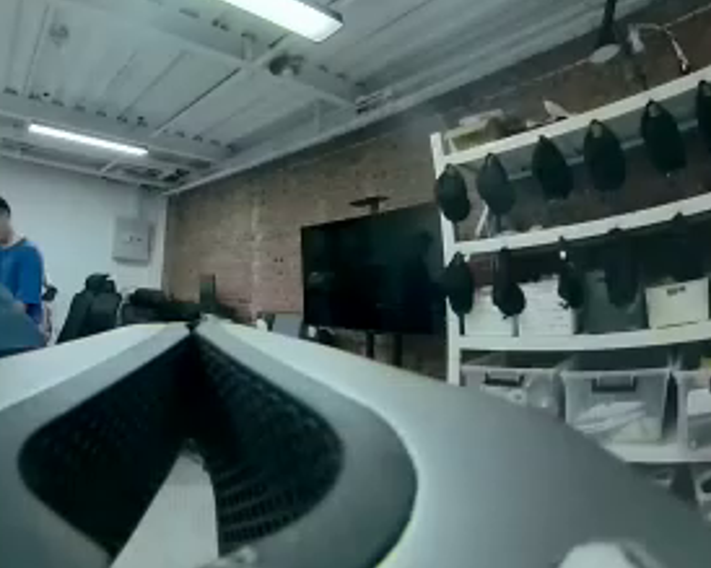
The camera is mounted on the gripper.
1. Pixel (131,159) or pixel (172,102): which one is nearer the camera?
pixel (172,102)
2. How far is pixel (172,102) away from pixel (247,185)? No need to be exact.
about 4 ft
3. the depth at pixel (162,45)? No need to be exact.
about 7 ft
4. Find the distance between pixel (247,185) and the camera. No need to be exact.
about 13 ft
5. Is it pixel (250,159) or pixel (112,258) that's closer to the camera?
pixel (250,159)
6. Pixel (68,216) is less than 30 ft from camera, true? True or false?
true
